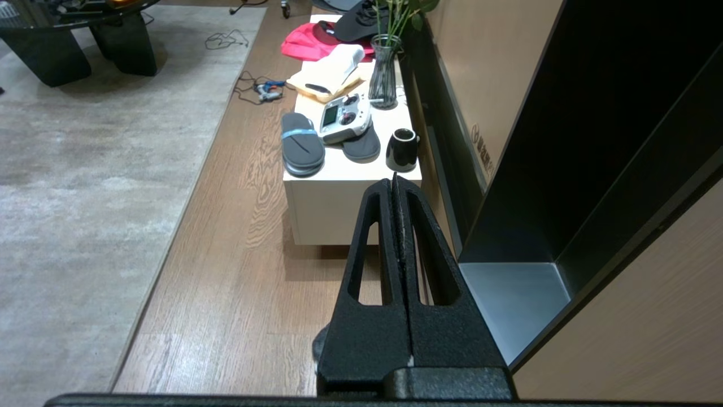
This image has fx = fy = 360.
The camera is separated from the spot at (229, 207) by one hundred forty-four centimetres.
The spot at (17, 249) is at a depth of one hundred twenty-seven centimetres.
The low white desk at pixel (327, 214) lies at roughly one hundred eight centimetres from the camera.
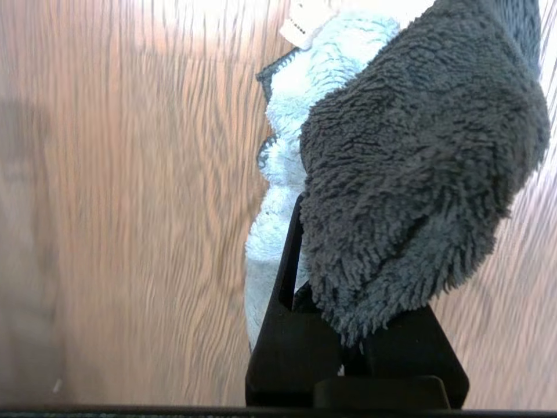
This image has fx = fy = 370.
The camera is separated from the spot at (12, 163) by thirty-nine centimetres.
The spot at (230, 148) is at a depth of thirty-two centimetres.
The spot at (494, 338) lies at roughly thirty centimetres from the camera.
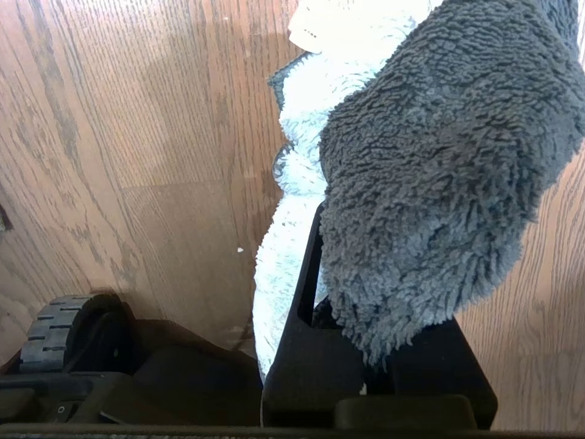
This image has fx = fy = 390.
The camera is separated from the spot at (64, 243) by fifty-three centimetres.
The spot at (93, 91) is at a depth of forty-five centimetres.
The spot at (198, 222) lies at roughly fifty centimetres from the camera.
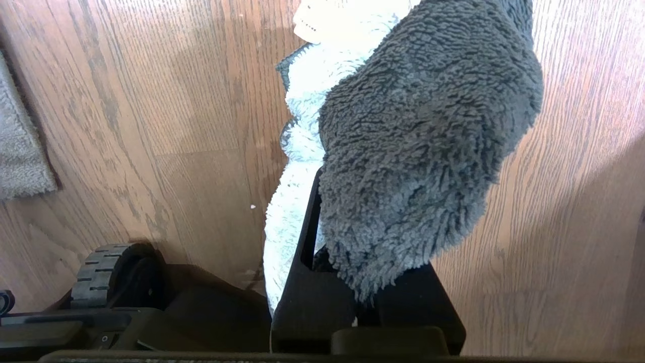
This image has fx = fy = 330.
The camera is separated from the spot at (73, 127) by forty-six centimetres.
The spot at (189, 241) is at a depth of fifty-four centimetres.
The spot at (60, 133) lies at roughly forty-six centimetres from the camera.
